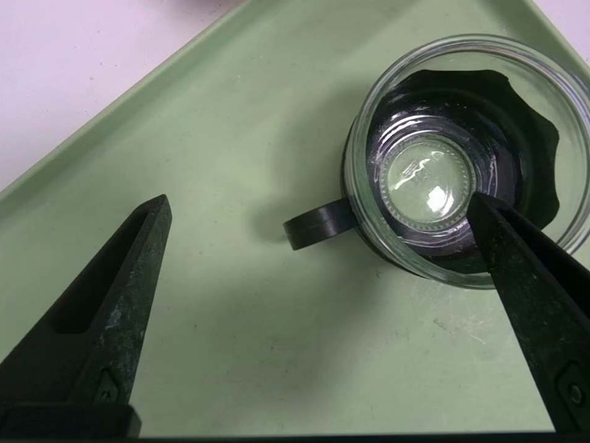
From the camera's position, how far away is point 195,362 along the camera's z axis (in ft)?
0.549

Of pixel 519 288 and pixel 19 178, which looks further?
pixel 19 178

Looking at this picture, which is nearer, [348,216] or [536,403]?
[348,216]

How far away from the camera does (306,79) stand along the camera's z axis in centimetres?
17.1

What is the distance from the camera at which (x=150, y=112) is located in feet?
0.559

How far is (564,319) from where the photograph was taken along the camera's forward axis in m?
0.078

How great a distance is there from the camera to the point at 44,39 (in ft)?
0.566

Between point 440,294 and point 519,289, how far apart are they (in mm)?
73

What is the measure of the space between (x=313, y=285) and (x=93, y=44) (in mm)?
143

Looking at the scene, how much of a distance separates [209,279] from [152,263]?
0.217ft

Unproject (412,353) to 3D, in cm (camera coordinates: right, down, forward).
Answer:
(4.9, 5.5, 16.7)

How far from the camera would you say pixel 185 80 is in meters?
0.171

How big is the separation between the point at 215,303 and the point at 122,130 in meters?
0.085

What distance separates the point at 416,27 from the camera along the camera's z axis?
172mm

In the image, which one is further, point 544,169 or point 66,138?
point 66,138

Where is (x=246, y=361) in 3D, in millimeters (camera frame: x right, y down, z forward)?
(-21, 59, 167)

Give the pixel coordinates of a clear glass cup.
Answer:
(475, 159)

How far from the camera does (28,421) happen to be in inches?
2.24
